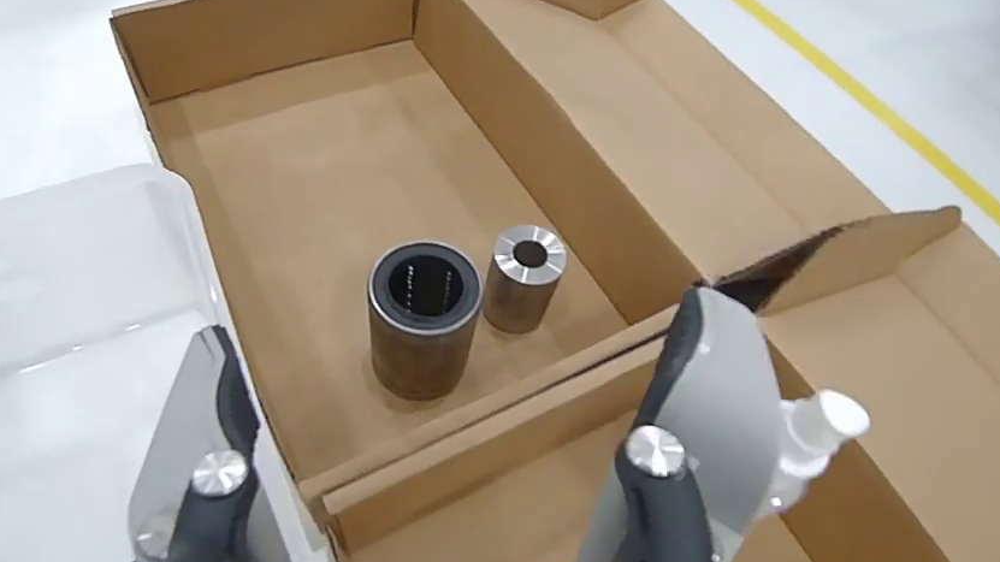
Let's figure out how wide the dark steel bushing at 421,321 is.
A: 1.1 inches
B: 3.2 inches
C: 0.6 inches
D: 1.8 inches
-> D: 1.8 inches
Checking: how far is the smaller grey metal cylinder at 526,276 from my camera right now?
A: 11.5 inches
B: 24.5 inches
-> A: 11.5 inches
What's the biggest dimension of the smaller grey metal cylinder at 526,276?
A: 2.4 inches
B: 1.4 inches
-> A: 2.4 inches
